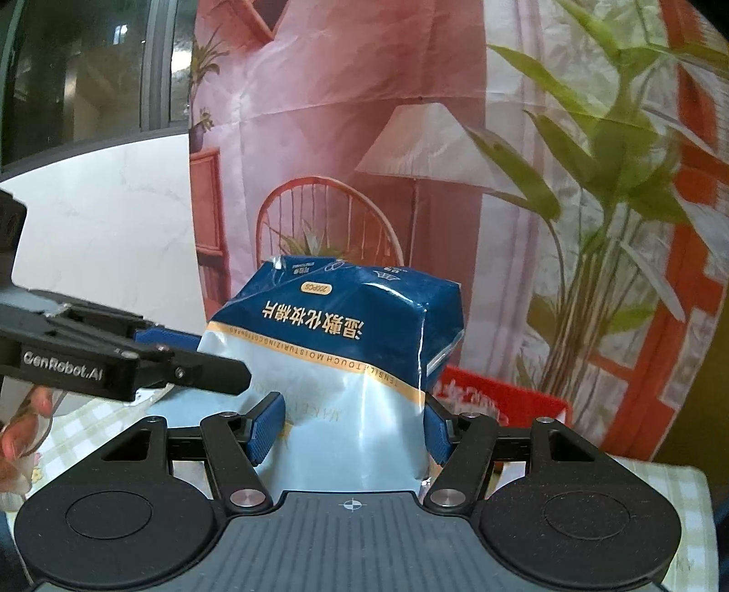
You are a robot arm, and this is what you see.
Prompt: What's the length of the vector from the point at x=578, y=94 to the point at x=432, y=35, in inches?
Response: The distance is about 9.1 inches.

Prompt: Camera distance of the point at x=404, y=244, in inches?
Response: Roughly 21.2 inches.

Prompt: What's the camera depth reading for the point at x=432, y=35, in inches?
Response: It's roughly 14.4 inches from the lens.

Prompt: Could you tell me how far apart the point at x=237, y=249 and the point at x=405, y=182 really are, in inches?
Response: It's about 20.0 inches.

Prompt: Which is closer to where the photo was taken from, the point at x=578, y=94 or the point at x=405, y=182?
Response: The point at x=578, y=94 is closest.

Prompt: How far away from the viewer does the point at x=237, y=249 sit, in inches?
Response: Estimated at 32.9 inches.

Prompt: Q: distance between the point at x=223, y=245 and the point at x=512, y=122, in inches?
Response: My estimate is 29.8 inches.

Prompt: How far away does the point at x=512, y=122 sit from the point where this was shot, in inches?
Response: That's 14.2 inches.

